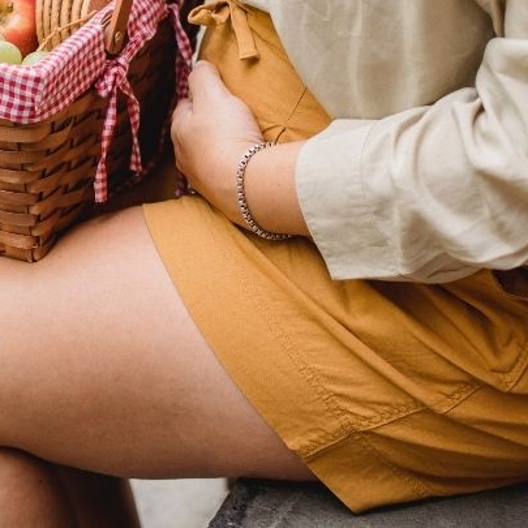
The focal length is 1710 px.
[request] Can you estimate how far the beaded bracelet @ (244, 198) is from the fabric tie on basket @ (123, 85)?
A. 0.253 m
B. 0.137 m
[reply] B.
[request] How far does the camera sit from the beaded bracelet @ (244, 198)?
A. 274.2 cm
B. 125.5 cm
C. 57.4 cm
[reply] B.
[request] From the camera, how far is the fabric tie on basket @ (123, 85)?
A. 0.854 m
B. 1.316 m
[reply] B.
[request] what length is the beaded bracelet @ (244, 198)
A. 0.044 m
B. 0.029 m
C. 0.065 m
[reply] C.
